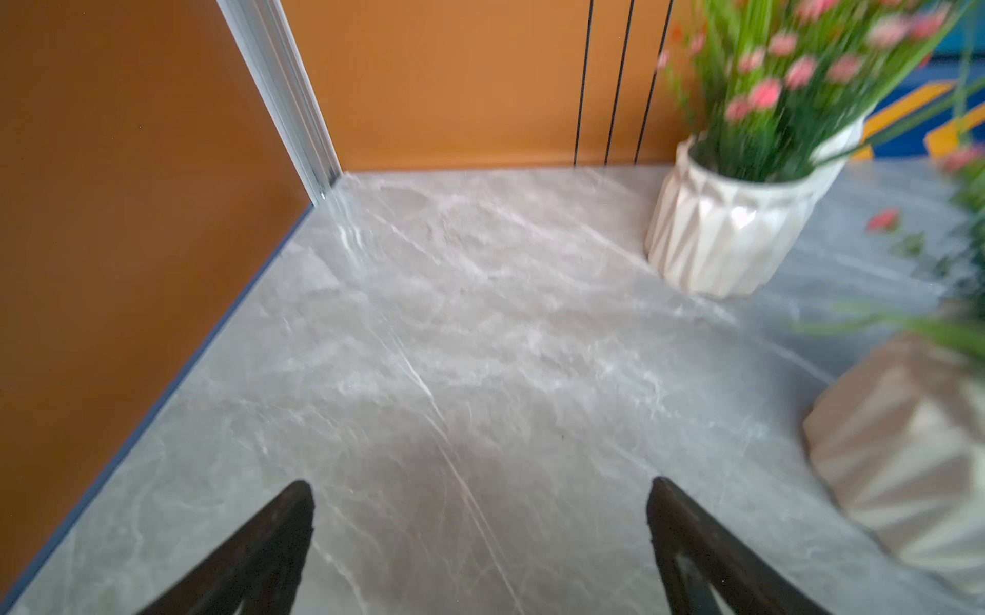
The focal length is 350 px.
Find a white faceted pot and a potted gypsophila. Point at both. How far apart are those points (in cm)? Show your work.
White faceted pot: at (890, 472), depth: about 14.2 cm
Potted gypsophila: at (798, 65), depth: about 16.0 cm
Offset in the image plane: about 17.0 cm
Depth offset = 16.0 - 14.2 = 1.8 cm
Distance = sqrt(offset in the image plane^2 + depth offset^2) = sqrt(17.0^2 + 1.8^2) = 17.1 cm
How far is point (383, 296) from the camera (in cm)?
28.8
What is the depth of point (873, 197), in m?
0.319
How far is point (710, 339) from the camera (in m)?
0.234
